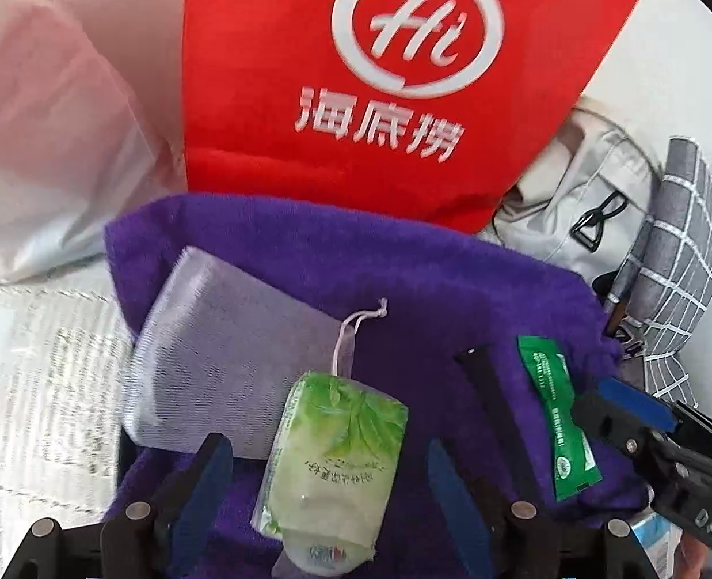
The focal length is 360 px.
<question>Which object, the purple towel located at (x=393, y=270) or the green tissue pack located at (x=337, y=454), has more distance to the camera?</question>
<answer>The purple towel.</answer>
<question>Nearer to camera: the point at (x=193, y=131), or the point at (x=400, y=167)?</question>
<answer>The point at (x=193, y=131).</answer>
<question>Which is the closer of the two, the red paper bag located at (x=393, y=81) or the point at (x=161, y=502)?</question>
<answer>The point at (x=161, y=502).</answer>
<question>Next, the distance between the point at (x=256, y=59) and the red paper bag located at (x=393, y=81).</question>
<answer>Around 7.0 cm.</answer>
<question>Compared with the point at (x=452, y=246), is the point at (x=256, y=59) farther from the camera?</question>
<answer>Nope.</answer>
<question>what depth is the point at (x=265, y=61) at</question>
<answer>Around 14.9 cm.</answer>
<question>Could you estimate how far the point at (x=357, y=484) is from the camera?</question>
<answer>Around 13.0 cm.</answer>
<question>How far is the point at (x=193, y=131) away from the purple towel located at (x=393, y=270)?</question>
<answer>Around 15.4 cm.</answer>
